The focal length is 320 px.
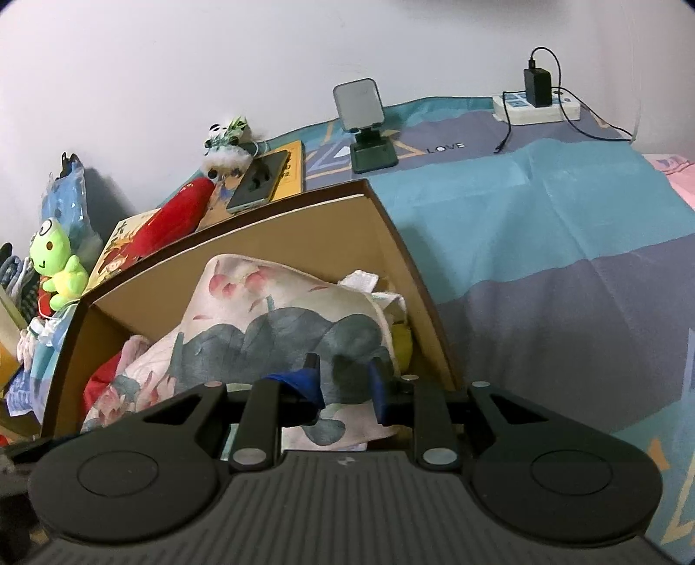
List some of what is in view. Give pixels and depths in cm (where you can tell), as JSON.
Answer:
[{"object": "cardboard box", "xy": [391, 244]}, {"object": "flowered pillow", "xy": [278, 330], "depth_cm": 19.2}]

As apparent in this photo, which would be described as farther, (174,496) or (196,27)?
(196,27)

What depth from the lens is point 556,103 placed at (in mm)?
419

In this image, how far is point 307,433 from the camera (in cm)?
17.0

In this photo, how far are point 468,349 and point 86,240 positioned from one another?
0.73 m

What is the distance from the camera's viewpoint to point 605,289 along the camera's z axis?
23.1 centimetres

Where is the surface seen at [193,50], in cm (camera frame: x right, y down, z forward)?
(-28.0, -42.2, 42.5)

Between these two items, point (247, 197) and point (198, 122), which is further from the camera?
point (198, 122)

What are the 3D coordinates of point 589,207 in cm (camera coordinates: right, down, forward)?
(28.6, -8.8, 29.6)

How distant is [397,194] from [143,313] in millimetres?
335

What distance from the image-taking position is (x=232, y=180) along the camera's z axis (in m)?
0.55

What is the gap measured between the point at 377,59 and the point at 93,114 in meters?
0.61

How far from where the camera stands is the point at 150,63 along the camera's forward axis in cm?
42.4

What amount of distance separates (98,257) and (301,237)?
565mm

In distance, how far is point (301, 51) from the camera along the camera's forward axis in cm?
45.7

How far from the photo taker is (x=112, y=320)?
0.940 feet

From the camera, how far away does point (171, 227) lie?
0.47 metres

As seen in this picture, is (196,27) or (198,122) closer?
(196,27)
